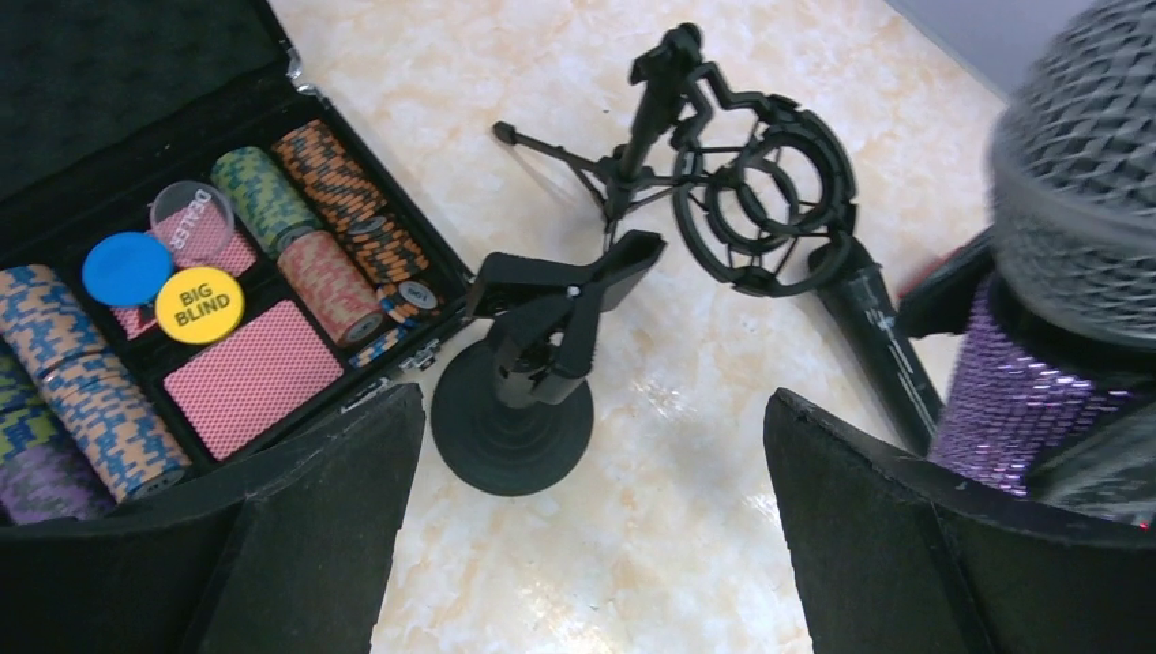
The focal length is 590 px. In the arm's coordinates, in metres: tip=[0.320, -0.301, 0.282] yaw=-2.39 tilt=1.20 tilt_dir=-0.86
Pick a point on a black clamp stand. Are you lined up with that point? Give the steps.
Black clamp stand: pixel (536, 361)
Going straight down, the gripper lands at: (539, 481)
Offset right in the picture ~ -0.012 m
Offset up in the picture ~ 0.022 m
Picture right, in the arm's axes = (cos(yaw), sin(yaw)) = (cos(-2.39), sin(-2.39)) = (-0.731, -0.683)
Picture up, in the arm's axes = (-sin(yaw), cos(yaw)) = (0.683, -0.731)
Move = offset right * picture right + offset up * picture up = -0.012 * (-0.731, -0.683) + 0.022 * (0.683, -0.731) = (0.024, -0.008) m
Target = tip + move = (0.320, -0.301) + (0.024, -0.008) = (0.344, -0.309) m
Distance to move = sqrt(0.024**2 + (-0.008)**2) = 0.025 m
Lined up (within 0.02 m)? 0.025 >= 0.02, so no
